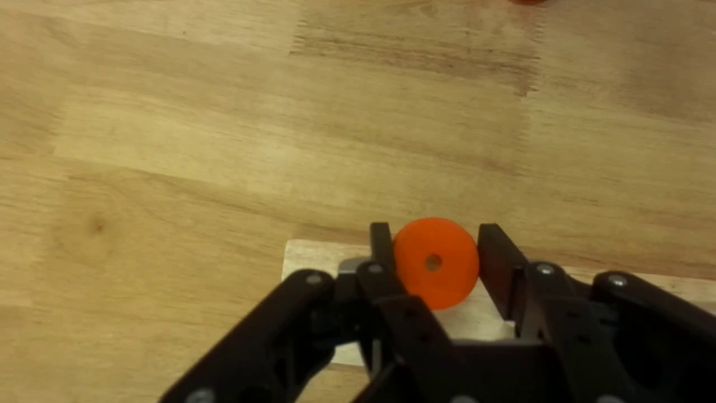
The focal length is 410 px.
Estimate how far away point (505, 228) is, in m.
0.207
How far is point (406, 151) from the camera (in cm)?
21.4
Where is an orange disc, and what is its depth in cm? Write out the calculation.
Pixel: (433, 244)
Opposite edges: (430, 218), (443, 307)
Size in the image = √((443 - 430)² + (307 - 218)²) = 90 px
True size ≈ 3.7 cm
Depth = focal length · true size / size in the image = 410 · 3.7 / 90 = 16.9 cm
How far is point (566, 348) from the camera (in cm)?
8.4
